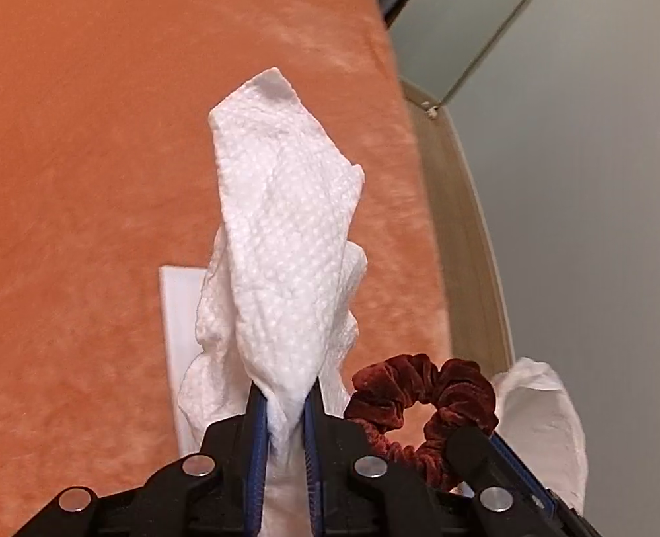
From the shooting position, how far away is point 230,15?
0.56 metres

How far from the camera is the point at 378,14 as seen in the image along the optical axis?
1.00m

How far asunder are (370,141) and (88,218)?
0.39 metres

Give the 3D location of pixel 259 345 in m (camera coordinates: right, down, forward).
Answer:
(-0.019, 0.021, 0.108)

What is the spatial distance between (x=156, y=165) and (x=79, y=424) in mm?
237

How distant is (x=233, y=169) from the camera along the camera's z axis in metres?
0.13

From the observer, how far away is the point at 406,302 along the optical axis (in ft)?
1.40

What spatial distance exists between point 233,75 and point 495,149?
1423mm

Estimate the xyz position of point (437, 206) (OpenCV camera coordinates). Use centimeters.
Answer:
(42.3, -24.1, 154.2)

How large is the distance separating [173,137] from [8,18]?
12.67 inches

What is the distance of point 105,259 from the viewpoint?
0.898 feet

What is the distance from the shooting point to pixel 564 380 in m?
1.04

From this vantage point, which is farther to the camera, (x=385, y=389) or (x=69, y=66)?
(x=69, y=66)

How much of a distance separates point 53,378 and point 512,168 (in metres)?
1.63

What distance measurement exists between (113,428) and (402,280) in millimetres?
322

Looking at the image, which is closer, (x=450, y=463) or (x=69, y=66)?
(x=450, y=463)

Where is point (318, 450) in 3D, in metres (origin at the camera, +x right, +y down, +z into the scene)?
(-0.002, 0.039, 0.083)

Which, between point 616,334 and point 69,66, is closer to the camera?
point 69,66

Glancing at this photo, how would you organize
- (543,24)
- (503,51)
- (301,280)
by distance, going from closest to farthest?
1. (301,280)
2. (543,24)
3. (503,51)

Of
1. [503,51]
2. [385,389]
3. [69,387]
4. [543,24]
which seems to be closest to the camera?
[385,389]

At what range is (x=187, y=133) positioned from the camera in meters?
0.38

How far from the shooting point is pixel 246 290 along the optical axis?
0.11 metres

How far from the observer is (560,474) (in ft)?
1.50
